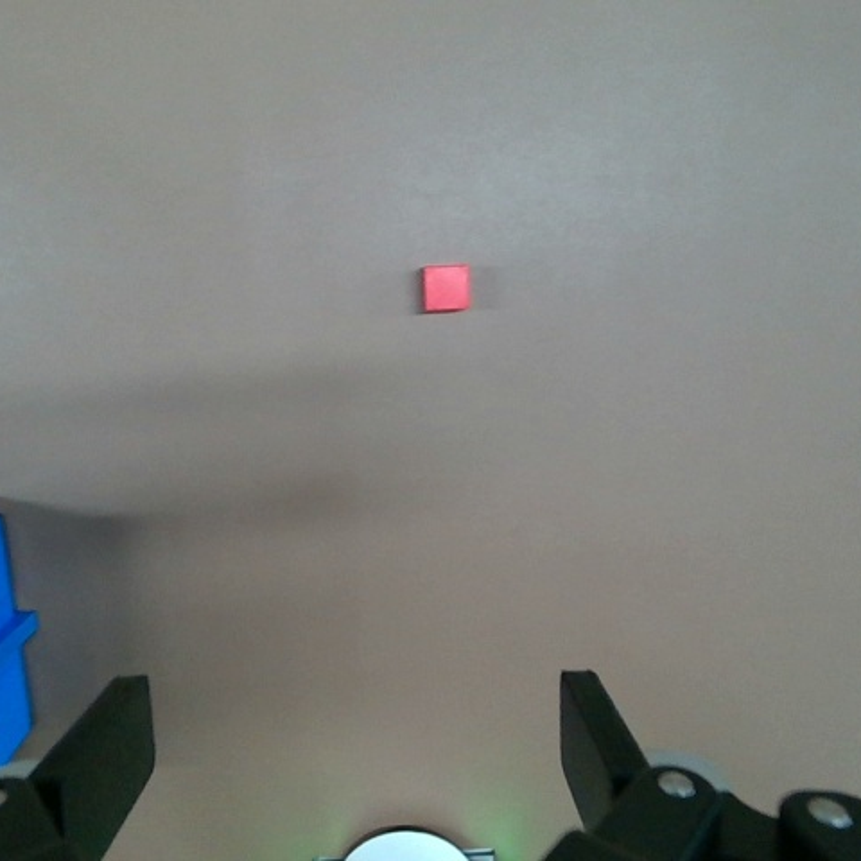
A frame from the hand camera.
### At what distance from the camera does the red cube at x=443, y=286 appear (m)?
0.552 m

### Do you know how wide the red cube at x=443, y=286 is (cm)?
3.8 cm

